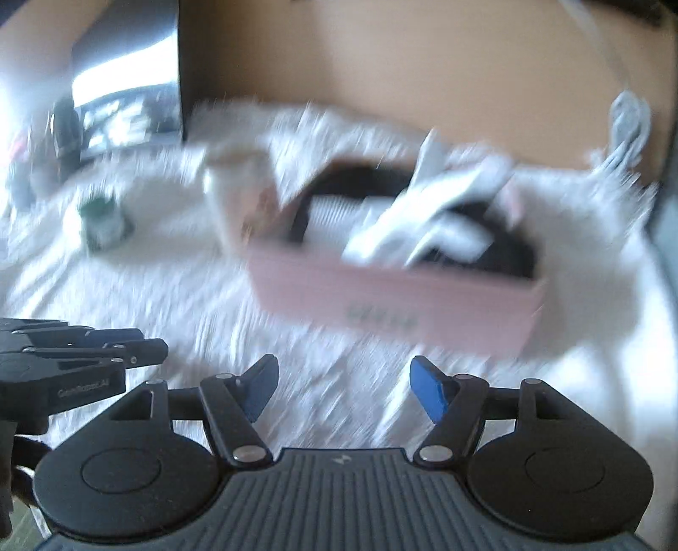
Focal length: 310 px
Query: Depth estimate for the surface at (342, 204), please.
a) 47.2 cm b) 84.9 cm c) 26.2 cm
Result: c
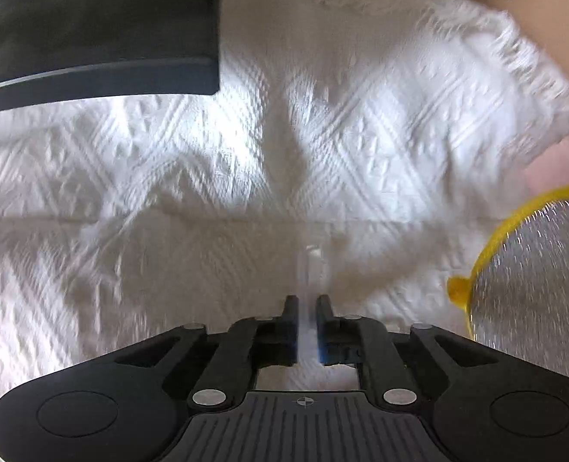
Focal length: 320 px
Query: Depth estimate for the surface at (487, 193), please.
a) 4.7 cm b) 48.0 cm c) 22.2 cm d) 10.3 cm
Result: c
